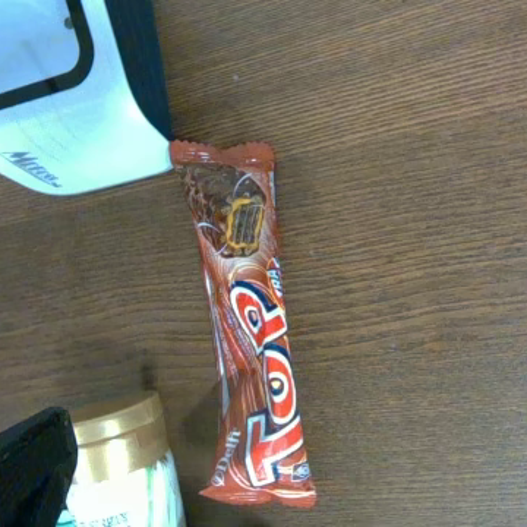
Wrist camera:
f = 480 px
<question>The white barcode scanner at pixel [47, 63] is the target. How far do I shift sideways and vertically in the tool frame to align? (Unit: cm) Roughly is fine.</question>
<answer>11 centimeters left, 6 centimeters up.</answer>
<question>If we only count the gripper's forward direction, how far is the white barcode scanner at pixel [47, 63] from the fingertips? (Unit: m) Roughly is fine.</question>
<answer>About 0.15 meters.</answer>
